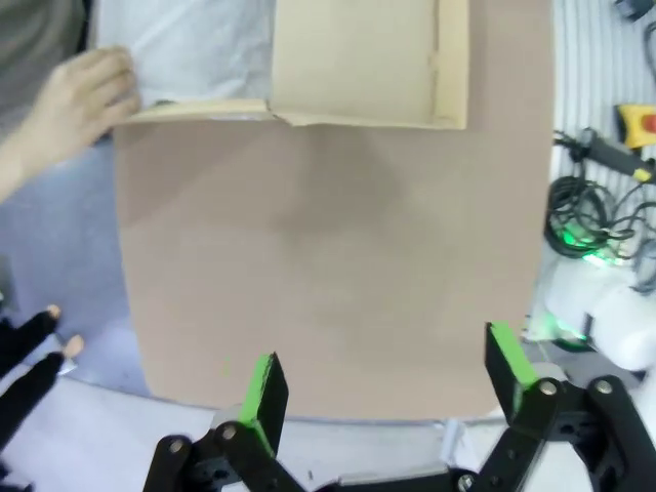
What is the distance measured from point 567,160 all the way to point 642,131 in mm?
171

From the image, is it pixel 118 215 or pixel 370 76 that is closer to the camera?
pixel 370 76

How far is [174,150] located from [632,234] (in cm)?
77.3

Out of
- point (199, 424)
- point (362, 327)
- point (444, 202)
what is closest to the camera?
point (444, 202)

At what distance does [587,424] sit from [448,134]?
1.346 ft

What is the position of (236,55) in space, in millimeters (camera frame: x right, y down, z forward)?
(-104, -216, 362)

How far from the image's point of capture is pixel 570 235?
0.56 meters

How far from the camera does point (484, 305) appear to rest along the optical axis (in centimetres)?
49.9

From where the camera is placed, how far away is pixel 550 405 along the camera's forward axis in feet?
0.25

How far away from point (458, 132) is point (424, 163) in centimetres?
5.9

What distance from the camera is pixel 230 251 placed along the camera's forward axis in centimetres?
48.3

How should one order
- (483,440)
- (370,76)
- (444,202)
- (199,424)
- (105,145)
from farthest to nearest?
(199,424) > (483,440) > (105,145) > (444,202) > (370,76)

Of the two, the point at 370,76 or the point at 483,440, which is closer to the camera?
the point at 370,76

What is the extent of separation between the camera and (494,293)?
49.3cm

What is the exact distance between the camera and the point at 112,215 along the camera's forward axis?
144.1 centimetres

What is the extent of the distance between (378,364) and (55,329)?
6.521 feet

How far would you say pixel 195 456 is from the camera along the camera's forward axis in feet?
0.29

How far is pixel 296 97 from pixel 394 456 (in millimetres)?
1971

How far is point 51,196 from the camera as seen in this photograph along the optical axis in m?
1.43

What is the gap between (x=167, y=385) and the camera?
1.829 ft

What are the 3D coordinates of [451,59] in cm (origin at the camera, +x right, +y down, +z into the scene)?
(14.2, -22.7, 38.3)

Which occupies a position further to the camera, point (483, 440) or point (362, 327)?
point (483, 440)

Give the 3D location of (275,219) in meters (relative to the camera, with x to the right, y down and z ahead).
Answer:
(-0.071, -0.042, 0.469)
